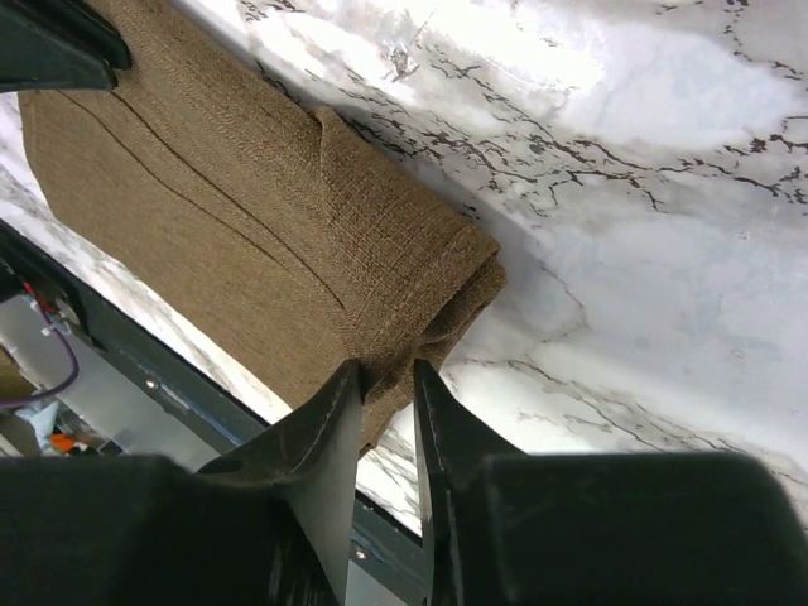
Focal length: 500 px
The axial distance from the jaws to the cloth at pixel (x=279, y=232) is 0.06 metres.
The cloth at pixel (x=279, y=232) is positioned to the gripper's left.
